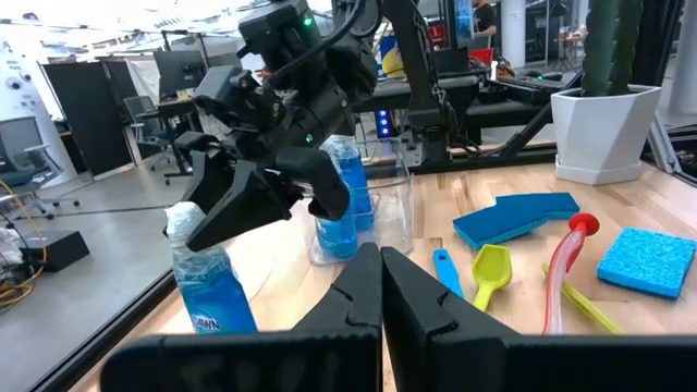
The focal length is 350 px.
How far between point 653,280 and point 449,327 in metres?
0.361

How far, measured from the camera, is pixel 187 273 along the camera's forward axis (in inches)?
9.65

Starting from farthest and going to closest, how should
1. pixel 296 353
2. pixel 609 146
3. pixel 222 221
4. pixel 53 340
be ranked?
pixel 53 340, pixel 609 146, pixel 222 221, pixel 296 353

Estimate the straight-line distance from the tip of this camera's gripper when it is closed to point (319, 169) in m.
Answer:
0.155

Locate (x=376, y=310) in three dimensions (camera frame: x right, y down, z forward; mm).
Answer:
(5, 21, 66)

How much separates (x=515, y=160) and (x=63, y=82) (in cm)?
496.9

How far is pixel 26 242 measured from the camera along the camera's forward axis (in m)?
2.700

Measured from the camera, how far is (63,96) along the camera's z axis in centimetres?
393.3

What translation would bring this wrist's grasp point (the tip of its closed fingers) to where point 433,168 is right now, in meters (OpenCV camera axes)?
(0.159, -0.084, 0.616)

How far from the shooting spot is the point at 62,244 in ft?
8.624

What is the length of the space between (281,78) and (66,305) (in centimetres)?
250.7

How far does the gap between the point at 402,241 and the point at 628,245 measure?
0.245 m

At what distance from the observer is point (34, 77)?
3975 mm

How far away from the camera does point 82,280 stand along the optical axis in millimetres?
2312

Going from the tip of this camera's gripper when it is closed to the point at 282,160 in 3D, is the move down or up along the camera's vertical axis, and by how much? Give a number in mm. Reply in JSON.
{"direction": "up", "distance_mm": 49}

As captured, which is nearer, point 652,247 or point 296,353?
point 296,353

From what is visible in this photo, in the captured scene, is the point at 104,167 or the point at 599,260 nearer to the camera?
the point at 599,260

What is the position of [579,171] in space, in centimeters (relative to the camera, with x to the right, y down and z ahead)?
(36.3, -4.5, 55.6)

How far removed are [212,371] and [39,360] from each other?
7.536ft

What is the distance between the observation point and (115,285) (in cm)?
217.7

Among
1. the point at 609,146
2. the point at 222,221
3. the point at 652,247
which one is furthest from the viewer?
the point at 609,146

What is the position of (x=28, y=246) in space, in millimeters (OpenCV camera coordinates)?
(-2398, 347, 2594)

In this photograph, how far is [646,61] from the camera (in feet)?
1.896

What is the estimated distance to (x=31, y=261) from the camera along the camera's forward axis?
8.468 feet

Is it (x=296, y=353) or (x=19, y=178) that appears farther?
(x=19, y=178)

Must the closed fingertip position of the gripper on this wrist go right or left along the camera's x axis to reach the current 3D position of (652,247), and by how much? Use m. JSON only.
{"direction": "right", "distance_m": 0.294}

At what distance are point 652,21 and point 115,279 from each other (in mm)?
2733
